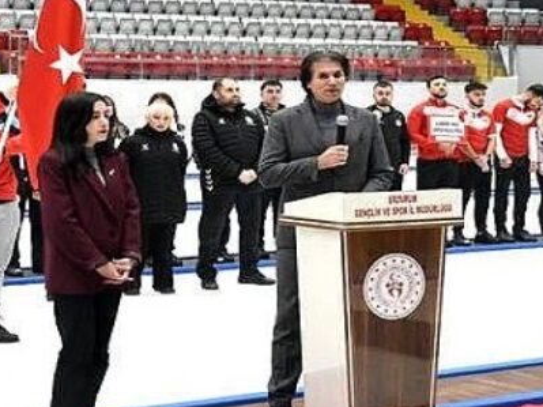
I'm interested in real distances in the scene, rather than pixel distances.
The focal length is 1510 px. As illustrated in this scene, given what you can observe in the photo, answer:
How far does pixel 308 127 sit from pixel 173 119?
430cm

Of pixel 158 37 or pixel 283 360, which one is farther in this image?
pixel 158 37

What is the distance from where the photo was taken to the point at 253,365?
7.33 metres

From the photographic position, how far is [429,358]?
5.51 m

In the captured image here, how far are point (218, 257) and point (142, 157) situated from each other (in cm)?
172

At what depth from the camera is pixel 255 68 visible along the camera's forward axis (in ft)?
72.7

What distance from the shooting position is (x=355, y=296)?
531 centimetres

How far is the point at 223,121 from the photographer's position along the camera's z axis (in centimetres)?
1004

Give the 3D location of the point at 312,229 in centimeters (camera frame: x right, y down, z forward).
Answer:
(15, 9, 545)

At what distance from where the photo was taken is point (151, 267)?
10.6 meters

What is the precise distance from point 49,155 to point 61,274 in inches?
16.7

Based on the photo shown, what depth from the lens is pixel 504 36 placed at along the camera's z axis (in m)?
26.9

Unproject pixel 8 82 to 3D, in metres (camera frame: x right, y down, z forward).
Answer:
(-1.27, -0.59, 7.31)

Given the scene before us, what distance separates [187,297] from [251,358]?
226 cm

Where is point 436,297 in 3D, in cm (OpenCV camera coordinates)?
(60, 34, 552)

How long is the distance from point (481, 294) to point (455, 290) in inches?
9.0

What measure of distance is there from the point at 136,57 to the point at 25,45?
212 cm

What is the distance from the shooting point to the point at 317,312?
5.46m

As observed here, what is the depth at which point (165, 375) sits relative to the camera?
278 inches

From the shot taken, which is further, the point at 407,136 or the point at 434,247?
the point at 407,136

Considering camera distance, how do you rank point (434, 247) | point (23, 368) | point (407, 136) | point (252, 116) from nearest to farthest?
point (434, 247), point (23, 368), point (252, 116), point (407, 136)

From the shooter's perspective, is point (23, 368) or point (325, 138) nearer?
point (325, 138)

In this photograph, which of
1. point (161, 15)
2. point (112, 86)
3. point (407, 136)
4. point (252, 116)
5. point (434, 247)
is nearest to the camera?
point (434, 247)
